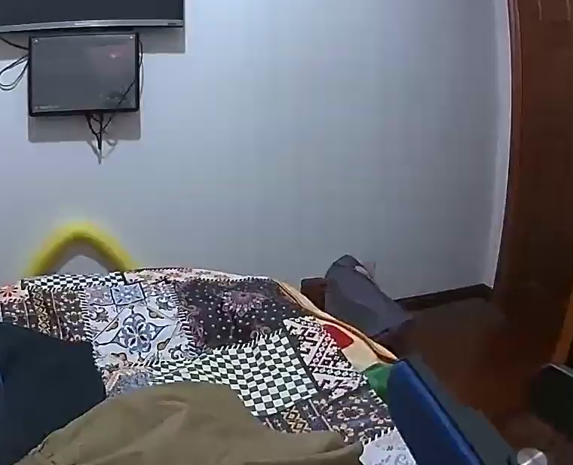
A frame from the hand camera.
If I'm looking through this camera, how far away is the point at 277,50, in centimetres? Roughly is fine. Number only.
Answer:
179
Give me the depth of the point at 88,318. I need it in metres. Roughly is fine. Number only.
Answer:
0.88
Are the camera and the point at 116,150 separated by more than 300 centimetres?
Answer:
no
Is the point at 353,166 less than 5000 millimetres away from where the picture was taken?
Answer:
yes
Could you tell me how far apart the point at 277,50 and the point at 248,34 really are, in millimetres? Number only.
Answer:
139
